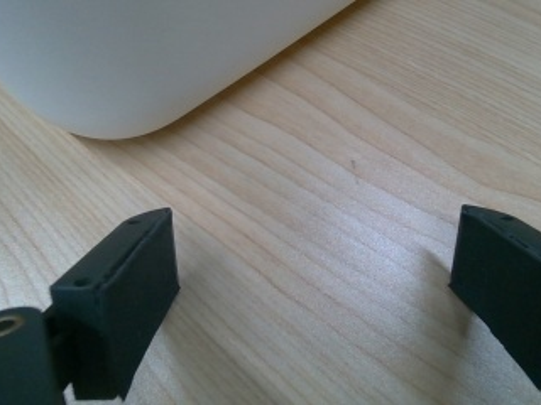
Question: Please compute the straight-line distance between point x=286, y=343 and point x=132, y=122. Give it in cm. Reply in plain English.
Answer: About 8.1 centimeters, straight-line.

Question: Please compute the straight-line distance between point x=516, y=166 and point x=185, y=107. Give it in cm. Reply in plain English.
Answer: About 11.4 centimeters, straight-line.

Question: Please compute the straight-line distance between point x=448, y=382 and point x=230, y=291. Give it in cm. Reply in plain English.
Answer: About 6.1 centimeters, straight-line.

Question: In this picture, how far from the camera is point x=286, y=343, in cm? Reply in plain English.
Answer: Approximately 9.6 centimeters.

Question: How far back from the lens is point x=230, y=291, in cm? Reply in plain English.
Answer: Close to 10.4 centimeters.

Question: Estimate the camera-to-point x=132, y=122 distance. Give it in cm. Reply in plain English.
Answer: It's about 11.7 centimeters away.

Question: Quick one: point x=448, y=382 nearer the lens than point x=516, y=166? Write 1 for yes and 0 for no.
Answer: 1

